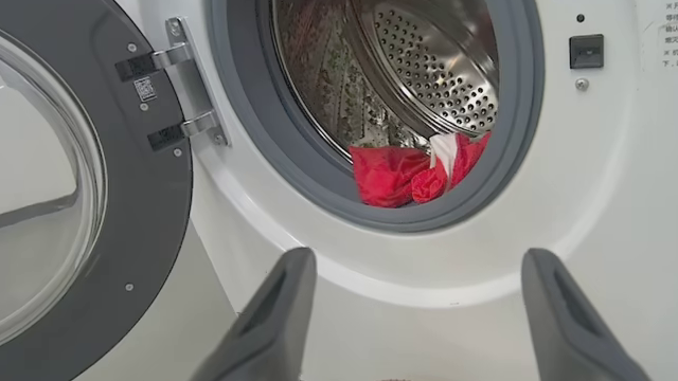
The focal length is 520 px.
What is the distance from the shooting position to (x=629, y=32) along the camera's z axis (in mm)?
288

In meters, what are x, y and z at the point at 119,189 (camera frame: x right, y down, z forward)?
(-0.202, 0.000, 0.507)

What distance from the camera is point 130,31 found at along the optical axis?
0.49m

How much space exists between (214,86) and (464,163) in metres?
0.27

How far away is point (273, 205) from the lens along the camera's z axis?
1.895ft

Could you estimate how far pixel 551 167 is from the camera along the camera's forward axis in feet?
1.20

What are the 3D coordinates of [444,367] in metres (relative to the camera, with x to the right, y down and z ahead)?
(0.108, 0.182, 0.521)

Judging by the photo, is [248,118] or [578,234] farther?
[248,118]

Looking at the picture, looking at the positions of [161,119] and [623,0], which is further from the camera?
[161,119]

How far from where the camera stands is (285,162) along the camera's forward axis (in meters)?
0.53

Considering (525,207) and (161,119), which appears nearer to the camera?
(525,207)

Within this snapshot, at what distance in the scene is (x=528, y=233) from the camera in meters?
0.41

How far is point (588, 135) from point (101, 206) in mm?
422

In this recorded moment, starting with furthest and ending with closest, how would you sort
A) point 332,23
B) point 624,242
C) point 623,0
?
point 332,23 → point 624,242 → point 623,0

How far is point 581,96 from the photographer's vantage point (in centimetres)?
32.8

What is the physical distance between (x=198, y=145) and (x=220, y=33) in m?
0.14

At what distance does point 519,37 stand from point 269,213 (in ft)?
1.14

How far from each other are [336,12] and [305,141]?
23.3 centimetres

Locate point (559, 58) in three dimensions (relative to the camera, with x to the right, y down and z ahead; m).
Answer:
(0.146, -0.087, 0.325)

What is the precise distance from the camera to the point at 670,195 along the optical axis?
30.7cm

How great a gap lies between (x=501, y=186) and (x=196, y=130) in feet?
1.03

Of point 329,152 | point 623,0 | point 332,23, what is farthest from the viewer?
point 332,23

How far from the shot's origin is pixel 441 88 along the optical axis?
0.73m
